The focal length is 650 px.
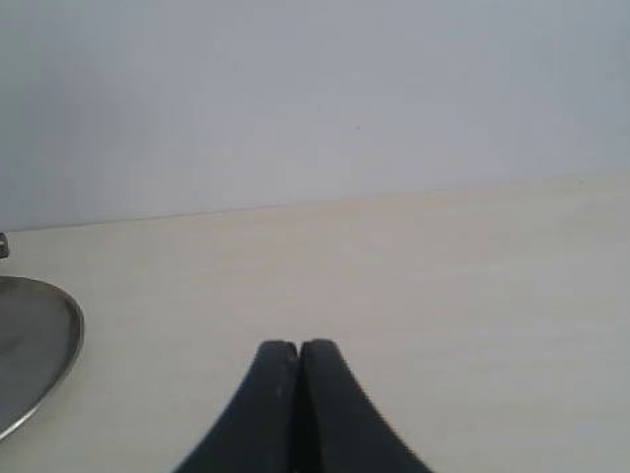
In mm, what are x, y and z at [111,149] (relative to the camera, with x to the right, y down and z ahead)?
(-207, -88, 660)

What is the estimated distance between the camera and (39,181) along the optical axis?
672 millimetres

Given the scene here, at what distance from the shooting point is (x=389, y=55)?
63.6cm

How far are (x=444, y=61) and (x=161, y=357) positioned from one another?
0.388 metres

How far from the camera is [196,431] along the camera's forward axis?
0.420 metres

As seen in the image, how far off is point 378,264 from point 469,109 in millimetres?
204

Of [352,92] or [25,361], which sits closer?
[25,361]

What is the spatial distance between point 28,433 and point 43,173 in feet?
1.054

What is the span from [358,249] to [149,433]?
26.5 cm

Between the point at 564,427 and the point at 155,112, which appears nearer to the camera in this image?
the point at 564,427

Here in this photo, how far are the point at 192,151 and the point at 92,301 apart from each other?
0.190 m

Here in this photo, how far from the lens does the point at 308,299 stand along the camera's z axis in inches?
21.46

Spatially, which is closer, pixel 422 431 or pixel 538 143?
pixel 422 431

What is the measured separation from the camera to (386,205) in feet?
2.276

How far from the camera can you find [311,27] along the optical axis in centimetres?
61.4

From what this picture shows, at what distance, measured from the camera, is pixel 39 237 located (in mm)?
681

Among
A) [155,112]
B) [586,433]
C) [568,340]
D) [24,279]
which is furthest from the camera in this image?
[155,112]

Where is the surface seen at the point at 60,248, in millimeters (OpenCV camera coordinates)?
(-255, 12, 654)

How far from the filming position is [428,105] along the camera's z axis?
2.187ft

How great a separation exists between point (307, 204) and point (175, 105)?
17.4cm

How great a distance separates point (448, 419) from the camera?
41.5cm

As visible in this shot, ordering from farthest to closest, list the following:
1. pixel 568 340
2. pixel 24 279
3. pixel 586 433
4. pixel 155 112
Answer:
pixel 155 112, pixel 24 279, pixel 568 340, pixel 586 433

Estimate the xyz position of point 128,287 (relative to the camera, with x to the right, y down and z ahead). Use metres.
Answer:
(-0.165, 0.045, 0.580)
